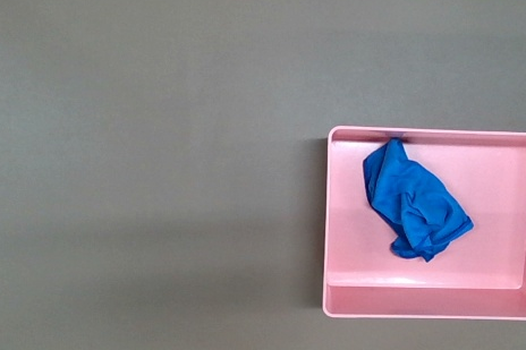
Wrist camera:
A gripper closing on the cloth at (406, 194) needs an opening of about 0.091 metres.
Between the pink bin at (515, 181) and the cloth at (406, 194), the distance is 0.180 metres.
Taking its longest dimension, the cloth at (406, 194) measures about 0.171 metres.
